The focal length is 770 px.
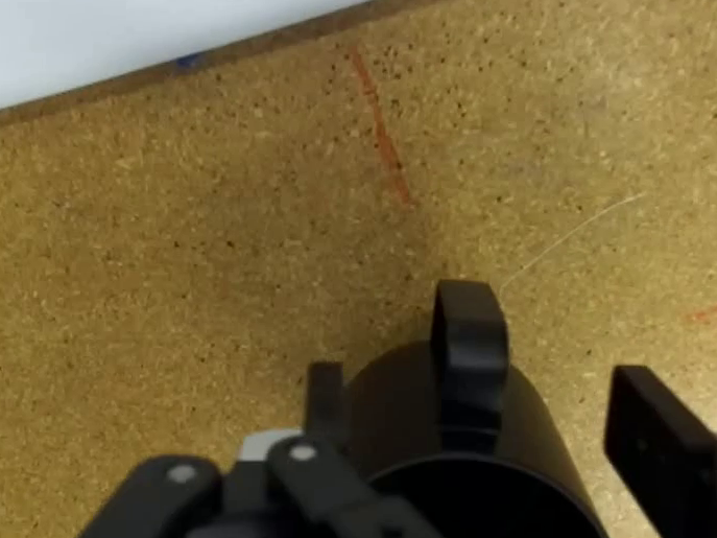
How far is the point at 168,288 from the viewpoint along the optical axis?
290 mm

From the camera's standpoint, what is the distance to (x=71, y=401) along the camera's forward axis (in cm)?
30.4

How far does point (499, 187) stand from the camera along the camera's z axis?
273 mm

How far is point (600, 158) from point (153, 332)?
0.18 m

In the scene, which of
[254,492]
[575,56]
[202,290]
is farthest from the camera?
[202,290]

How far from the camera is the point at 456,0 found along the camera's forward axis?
0.853 feet

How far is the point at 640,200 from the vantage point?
271 mm

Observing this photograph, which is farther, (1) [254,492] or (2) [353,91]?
(2) [353,91]

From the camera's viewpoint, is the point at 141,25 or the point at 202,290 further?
the point at 202,290

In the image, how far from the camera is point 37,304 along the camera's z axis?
29.5cm

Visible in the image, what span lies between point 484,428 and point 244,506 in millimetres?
93

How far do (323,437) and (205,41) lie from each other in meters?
0.18

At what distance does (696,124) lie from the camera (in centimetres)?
26.4

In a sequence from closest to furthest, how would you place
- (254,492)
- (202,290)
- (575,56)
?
(254,492), (575,56), (202,290)

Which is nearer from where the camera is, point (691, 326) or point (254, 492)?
point (254, 492)

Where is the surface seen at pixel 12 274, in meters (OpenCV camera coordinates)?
(-0.133, 0.002, 0.293)

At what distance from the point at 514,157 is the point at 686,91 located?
2.34 inches

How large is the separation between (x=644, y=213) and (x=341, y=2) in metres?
0.13

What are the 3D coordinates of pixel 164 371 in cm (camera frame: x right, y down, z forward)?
(-7.6, 4.0, 29.8)

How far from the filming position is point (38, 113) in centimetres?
27.8

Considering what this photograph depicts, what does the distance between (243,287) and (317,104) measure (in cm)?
7.2

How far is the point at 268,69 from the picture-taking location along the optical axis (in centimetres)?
26.9

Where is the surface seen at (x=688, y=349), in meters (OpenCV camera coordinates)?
(0.121, 0.030, 0.283)
